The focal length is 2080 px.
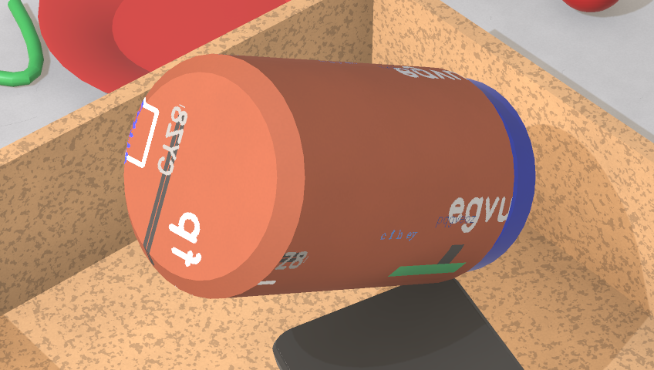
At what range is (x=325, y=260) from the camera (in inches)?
25.92

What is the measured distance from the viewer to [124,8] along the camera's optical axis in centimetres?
94.5

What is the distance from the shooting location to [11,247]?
0.78 m

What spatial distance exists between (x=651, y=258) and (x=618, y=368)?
0.04 metres

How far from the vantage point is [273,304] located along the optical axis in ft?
2.65

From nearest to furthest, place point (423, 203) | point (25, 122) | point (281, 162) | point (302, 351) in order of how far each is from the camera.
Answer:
point (281, 162) < point (423, 203) < point (302, 351) < point (25, 122)

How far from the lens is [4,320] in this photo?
79.9cm

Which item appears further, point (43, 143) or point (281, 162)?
point (43, 143)

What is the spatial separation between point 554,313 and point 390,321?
0.10m

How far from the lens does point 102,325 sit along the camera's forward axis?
79.7 centimetres

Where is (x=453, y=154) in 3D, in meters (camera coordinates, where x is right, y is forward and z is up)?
(0.042, 0.694, 0.010)

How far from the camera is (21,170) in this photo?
0.77m

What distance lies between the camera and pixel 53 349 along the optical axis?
2.585ft

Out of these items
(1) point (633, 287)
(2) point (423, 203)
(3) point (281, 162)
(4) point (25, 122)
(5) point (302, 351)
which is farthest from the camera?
(4) point (25, 122)

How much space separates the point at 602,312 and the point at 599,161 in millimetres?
61

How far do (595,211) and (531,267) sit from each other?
0.124ft

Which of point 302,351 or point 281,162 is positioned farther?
point 302,351

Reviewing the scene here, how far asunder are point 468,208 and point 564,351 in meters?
0.11

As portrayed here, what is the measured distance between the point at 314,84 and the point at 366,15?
204 millimetres

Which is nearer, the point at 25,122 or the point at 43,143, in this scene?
the point at 43,143

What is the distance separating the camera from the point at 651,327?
0.80 metres

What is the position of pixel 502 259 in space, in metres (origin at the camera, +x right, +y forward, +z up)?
(0.070, 0.826, -0.030)

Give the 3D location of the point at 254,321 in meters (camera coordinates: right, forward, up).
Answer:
(-0.028, 0.799, -0.053)
